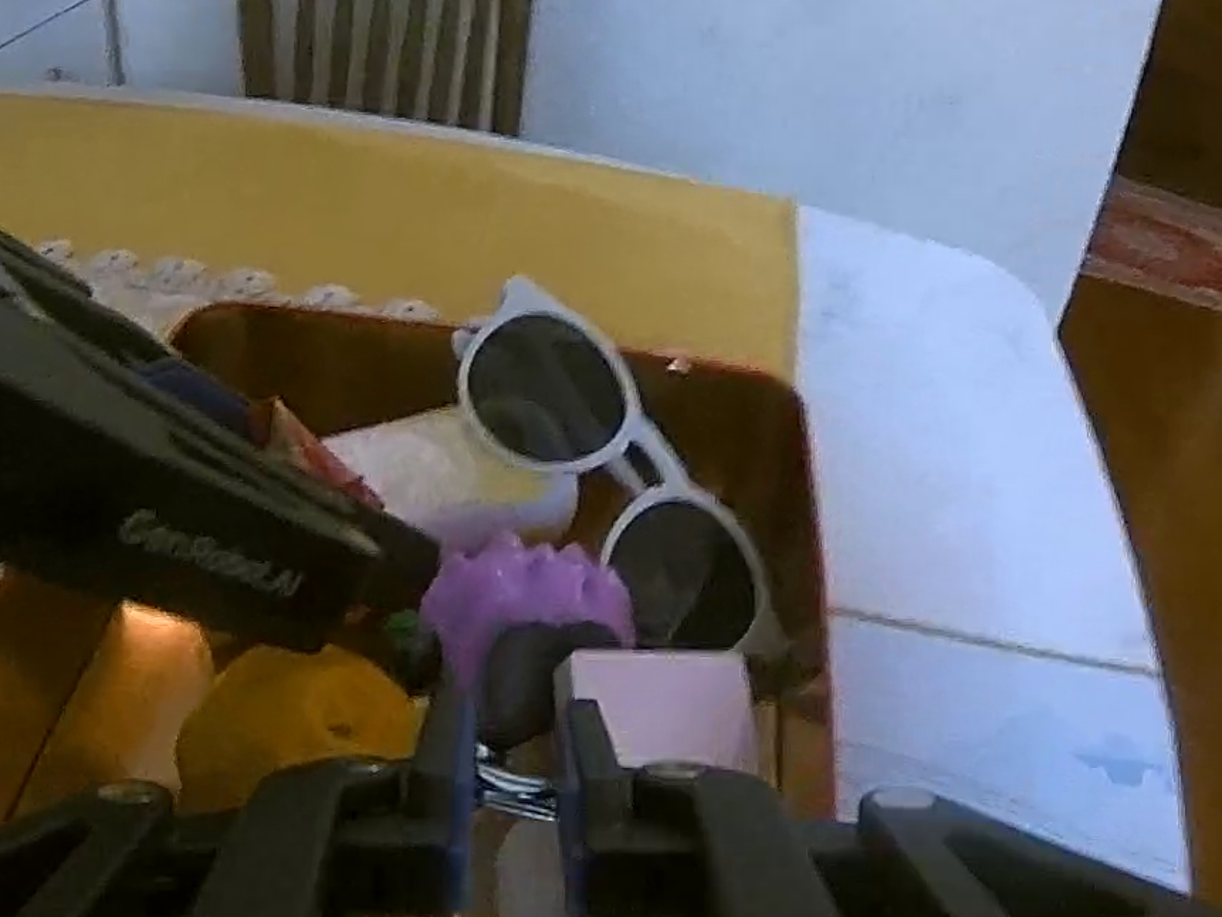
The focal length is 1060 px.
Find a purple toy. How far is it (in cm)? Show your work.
Location: (513, 584)
Edge pixels: (431, 628), (615, 574)
Apparent span = sqrt((615 - 431)^2 + (628 - 574)^2) = 192 px
Real span: about 4.4 cm
Depth = focal length * real span / apparent span = 1060 * 4.4 / 192 = 24.3 cm
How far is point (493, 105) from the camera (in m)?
1.032
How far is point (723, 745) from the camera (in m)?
0.218
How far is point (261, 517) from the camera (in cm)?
13.1
